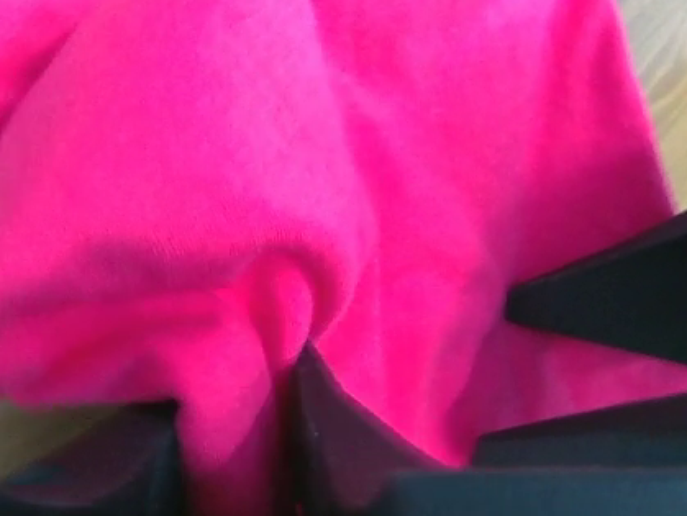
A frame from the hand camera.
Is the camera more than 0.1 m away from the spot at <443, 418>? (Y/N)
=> Y
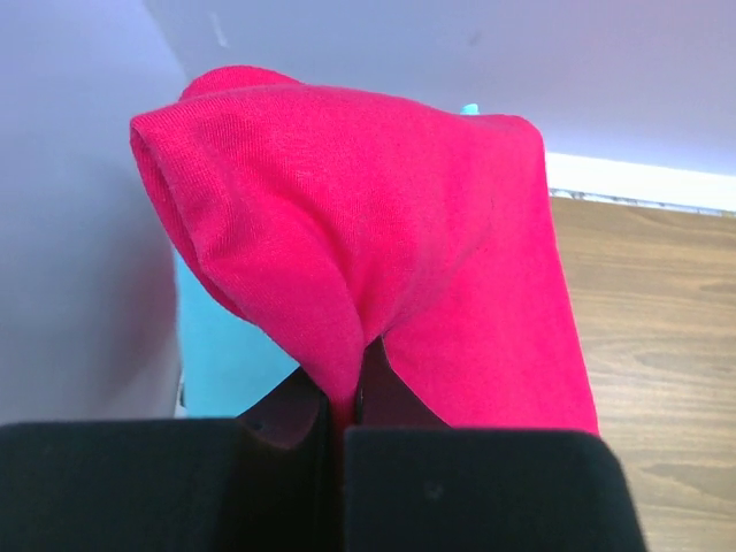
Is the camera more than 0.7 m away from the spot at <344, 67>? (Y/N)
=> N
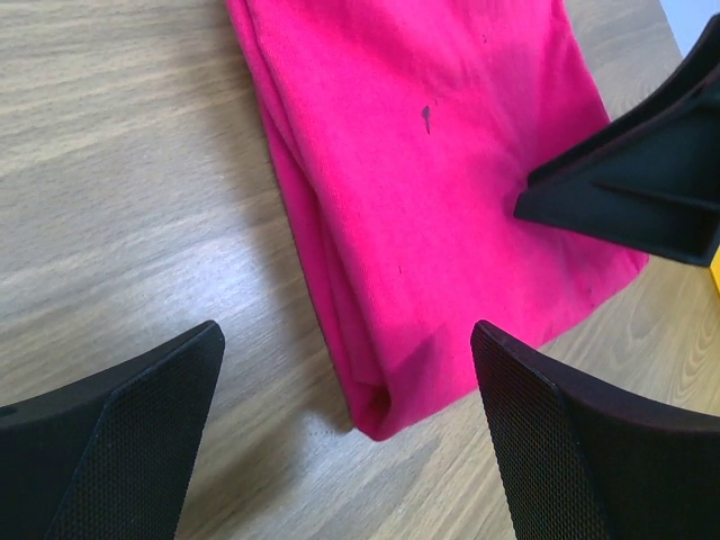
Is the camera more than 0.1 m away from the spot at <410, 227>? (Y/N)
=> Y
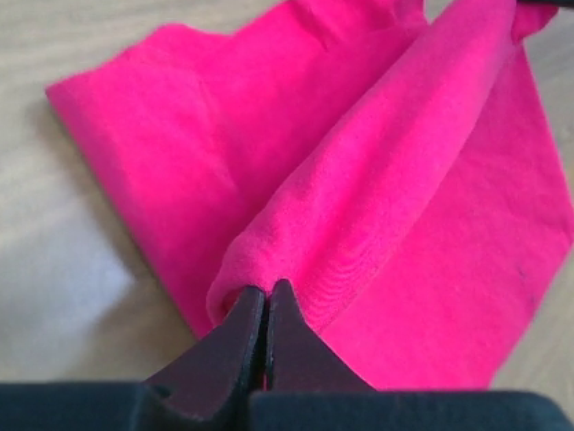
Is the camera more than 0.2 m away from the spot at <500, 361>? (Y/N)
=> Y
